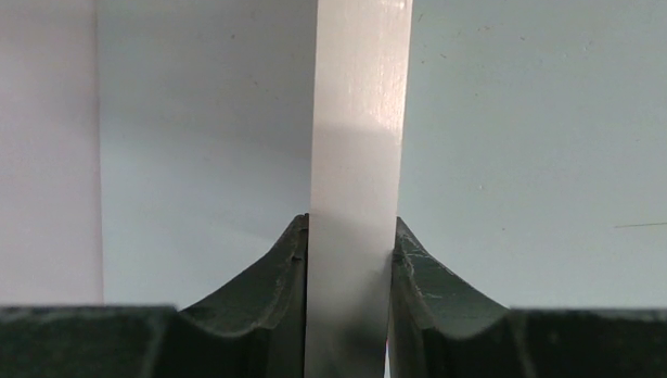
What's the distance to the point at (209, 227) from the camera position? Use centimetres. A rough figure will do. Say it as you would aloud. Fifty-six centimetres.
How far is it from the point at (547, 95) over to the point at (568, 236)? Use centimetres. A rough figure will do. Say it as you would aloud. Eleven centimetres.
How far back from the lens is the point at (460, 188)? Use centimetres. A rough figure will do. Say it as you would aloud. Thirty-eight centimetres.
Please determine how far apart the point at (398, 364) and the point at (460, 188) are. Use centimetres. A rough figure will do. Say it as you would aloud. Twenty-nine centimetres.
I want to know how far the point at (568, 236) is from the camera. Use centimetres. A rough figure will do. Say it as you would aloud. Thirty-four centimetres.
What's the 3D distance the point at (209, 227) to the point at (21, 115)? Use centimetres. A rough figure will do. Say it as you would aloud. Twenty-seven centimetres.
